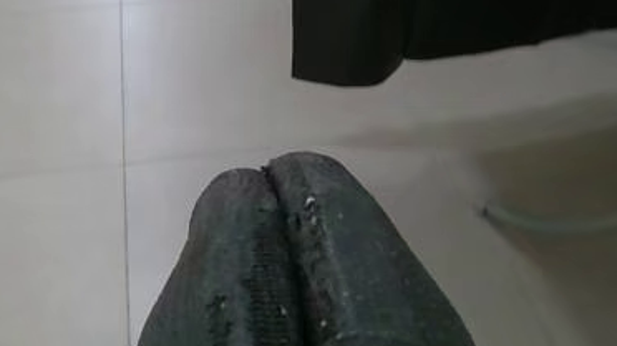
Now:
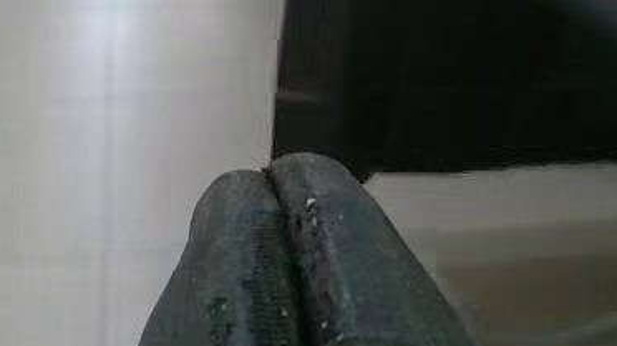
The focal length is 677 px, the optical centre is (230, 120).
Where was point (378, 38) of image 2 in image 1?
out of view
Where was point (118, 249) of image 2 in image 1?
[138, 156]
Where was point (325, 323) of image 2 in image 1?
on the gripper
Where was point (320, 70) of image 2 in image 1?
out of view
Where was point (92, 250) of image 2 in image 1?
[110, 159]
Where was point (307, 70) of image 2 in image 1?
out of view
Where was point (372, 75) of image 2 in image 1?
out of view
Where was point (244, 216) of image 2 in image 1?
on the gripper
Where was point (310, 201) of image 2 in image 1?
on the gripper
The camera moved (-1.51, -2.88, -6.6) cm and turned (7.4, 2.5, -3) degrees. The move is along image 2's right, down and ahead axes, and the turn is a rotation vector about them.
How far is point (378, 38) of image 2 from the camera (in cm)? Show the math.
In image 1: out of view, so can't triangulate
Depth ≈ 89.2 cm
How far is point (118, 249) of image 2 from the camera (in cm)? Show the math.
In image 1: (138, 156)
Lens distortion: small
Corrected for the turn = (138, 156) rotated by (-7.4, -2.5, 3) degrees = (102, 240)
Disparity in x = 102 − 118 = -16 px
Pixels from centre = 102 − 230 = -128 px
Depth = (focal length × move right − pixels from centre × move ahead) / disparity = (677 × (-1.51) − (-128) × (-6.6)) / (-16) = (-1022.27 − 844.8) / (-16) = -1867.07 / (-16) = 116.7 cm
